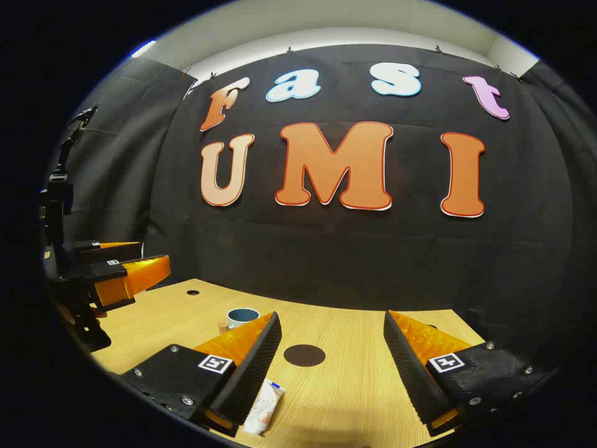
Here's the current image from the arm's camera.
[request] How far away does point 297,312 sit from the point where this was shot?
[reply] 57.9 centimeters
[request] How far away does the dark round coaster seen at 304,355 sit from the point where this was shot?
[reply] 35.0 centimeters
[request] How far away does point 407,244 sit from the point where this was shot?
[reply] 48.9 centimeters
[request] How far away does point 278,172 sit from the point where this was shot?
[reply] 62.0 centimeters
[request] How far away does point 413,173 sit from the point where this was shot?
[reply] 45.9 centimeters
